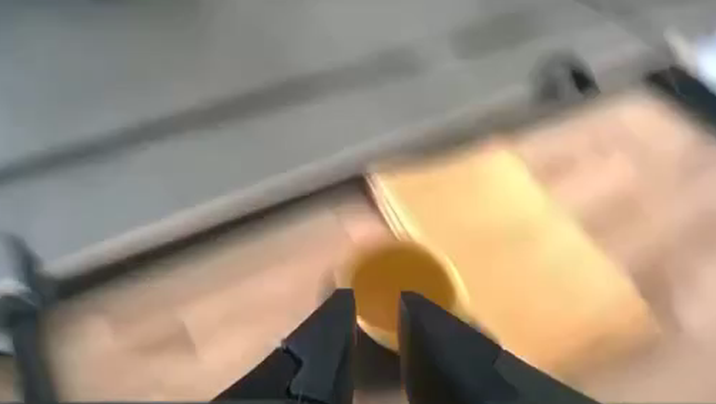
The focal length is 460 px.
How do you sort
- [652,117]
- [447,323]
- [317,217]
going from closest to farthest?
[447,323]
[317,217]
[652,117]

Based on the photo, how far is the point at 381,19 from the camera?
6.448ft

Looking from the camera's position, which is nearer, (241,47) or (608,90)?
(608,90)

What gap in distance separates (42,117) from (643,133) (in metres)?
1.67

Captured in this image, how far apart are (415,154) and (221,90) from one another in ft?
4.30

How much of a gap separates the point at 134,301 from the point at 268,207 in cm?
14.6

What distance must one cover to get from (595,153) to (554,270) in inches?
7.99

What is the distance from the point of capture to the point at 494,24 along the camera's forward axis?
2003 millimetres

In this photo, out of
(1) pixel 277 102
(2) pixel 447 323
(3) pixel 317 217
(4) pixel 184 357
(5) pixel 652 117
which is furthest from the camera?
(1) pixel 277 102

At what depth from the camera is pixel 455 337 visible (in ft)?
0.26

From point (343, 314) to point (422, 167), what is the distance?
16.21 inches

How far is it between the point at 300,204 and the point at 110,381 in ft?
0.72

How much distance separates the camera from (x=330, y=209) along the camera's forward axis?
0.45 metres

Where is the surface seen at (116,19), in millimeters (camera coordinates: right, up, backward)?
(-962, 724, -1821)

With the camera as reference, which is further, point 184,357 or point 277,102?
point 277,102

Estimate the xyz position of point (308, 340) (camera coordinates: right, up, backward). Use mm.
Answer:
(-8, -23, -76)

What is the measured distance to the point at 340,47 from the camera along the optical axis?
184.3cm

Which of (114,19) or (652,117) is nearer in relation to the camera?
(652,117)

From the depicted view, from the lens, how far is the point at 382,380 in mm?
356

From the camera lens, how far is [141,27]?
180.8cm

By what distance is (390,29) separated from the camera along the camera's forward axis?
193.3 centimetres

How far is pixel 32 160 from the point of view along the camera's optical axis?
1381 mm

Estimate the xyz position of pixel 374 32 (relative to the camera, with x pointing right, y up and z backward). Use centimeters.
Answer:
(6.3, 68.4, -191.2)
